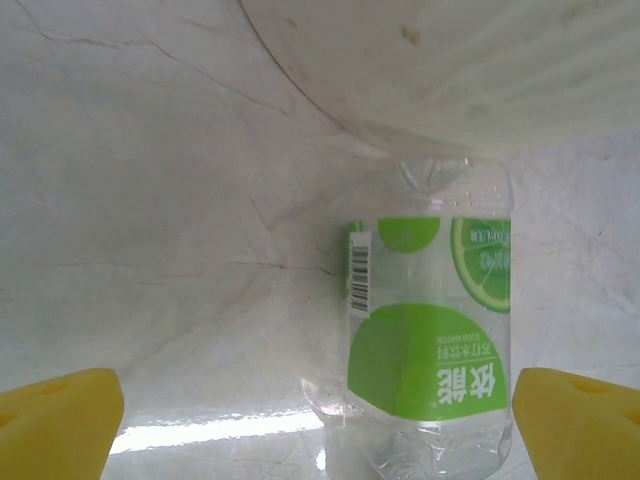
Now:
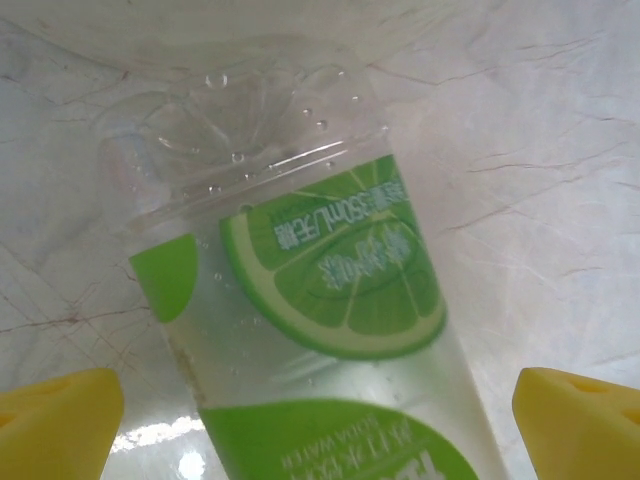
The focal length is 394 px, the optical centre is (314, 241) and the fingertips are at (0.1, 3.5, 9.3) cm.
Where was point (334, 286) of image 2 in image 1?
[483, 266]
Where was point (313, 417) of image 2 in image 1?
[456, 322]
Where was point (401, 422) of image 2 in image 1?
[487, 343]
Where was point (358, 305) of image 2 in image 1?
[488, 279]
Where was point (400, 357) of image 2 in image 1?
[495, 312]
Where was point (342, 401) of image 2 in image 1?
[470, 320]
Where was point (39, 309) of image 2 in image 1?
[265, 254]
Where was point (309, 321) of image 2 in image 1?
[470, 277]
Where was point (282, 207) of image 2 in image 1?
[475, 223]
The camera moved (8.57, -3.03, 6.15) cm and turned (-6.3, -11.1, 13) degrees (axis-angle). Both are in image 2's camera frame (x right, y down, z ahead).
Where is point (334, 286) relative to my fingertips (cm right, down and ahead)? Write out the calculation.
Match in image 1: (483, 266)
Lens distortion: small
Corrected for the turn = (483, 266) rotated by (6.3, 11.1, -13) degrees = (580, 171)
Disparity in x = 580 - 334 = 246 px
Pixels from centre = 580 - 314 = 266 px
Depth = (focal length · move right - pixels from centre · move ahead) / disparity = (394 · 8.57 - 266 · 6.15) / 246 = (3376.58 - 1635.9) / 246 = 1740.68 / 246 = 7.1 cm
Right of the camera = (x - centre x) · depth / focal length = (334 - 314) · 7.1 / 394 = 0.4 cm
Down from the camera = (y - centre y) · depth / focal length = (286 - 241) · 7.1 / 394 = 0.8 cm
Offset = (right, down, depth) - fingertips = (0.4, 0.8, 7.1) - (0.1, 3.5, 9.3) = (0.3, -2.7, -2.2) cm
Between the fingers? no
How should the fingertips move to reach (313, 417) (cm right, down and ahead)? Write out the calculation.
Match in image 1: (456, 322)
Lens distortion: small
Corrected for the turn = (456, 322) rotated by (6.3, 11.1, -13) degrees = (558, 238)
Disparity in x = 558 - 313 = 245 px
Pixels from centre = 558 - 314 = 244 px
Depth = (focal length · move right - pixels from centre · move ahead) / disparity = (394 · 8.57 - 244 · 6.15) / 245 = (3376.58 - 1500.6) / 245 = 1875.98 / 245 = 7.7 cm
Right of the camera = (x - centre x) · depth / focal length = (313 - 314) · 7.7 / 394 = 0.0 cm
Down from the camera = (y - centre y) · depth / focal length = (417 - 241) · 7.7 / 394 = 3.4 cm
Offset = (right, down, depth) - fingertips = (0.0, 3.4, 7.7) - (0.1, 3.5, 9.3) = (-0.1, -0.1, -1.6) cm
Between the fingers? yes
